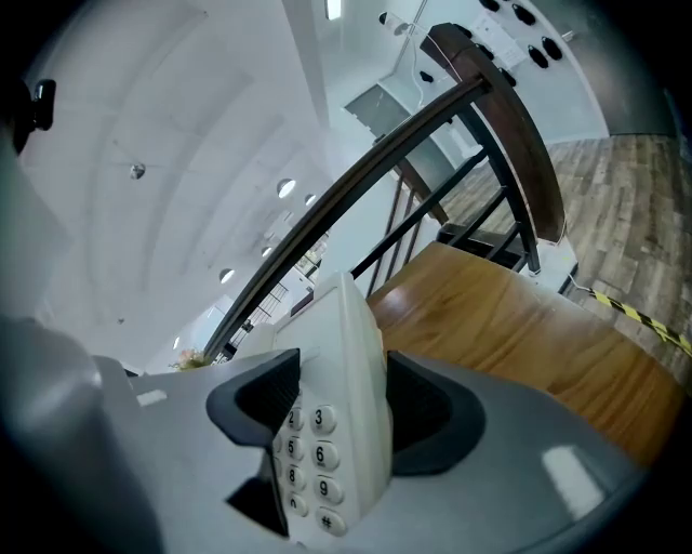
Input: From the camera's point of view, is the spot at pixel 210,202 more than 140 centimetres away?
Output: Yep.
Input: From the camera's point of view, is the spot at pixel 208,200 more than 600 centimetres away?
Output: Nope.
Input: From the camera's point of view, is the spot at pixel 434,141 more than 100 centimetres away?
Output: Yep.
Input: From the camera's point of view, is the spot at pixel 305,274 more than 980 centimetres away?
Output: Nope.
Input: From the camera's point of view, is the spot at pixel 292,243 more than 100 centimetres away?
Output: Nope.
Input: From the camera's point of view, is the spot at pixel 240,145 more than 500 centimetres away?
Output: Nope.
